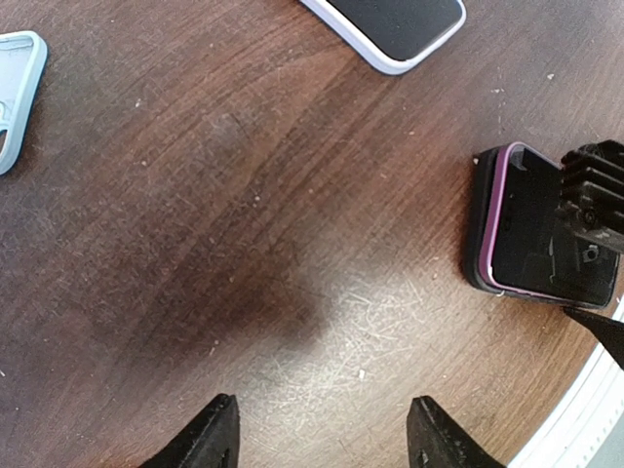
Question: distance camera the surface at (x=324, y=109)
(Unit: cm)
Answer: 13.8

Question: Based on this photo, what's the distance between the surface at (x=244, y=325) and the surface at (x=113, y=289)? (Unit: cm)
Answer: 6.1

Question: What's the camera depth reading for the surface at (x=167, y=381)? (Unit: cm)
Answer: 13.0

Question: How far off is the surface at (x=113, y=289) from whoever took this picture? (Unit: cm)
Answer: 12.4

